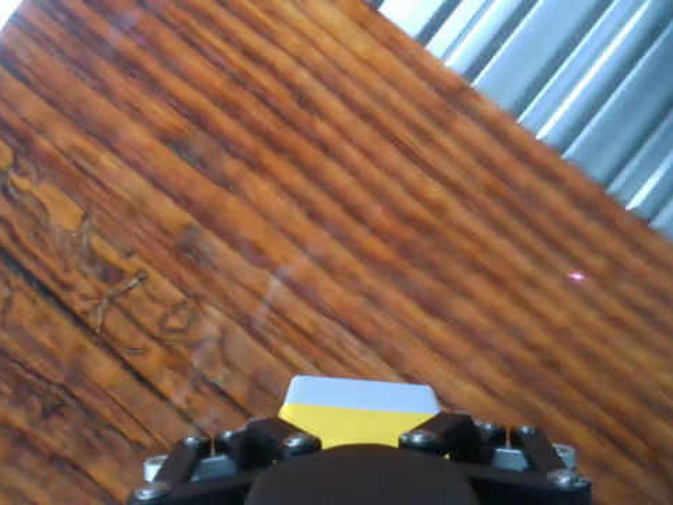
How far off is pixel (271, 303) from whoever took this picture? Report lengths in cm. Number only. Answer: 43.7
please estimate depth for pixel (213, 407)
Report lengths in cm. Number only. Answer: 44.1
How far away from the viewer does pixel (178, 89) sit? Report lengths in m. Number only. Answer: 0.429
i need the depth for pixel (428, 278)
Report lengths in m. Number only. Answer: 0.434
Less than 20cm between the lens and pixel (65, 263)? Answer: no
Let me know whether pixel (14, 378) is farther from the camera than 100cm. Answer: no
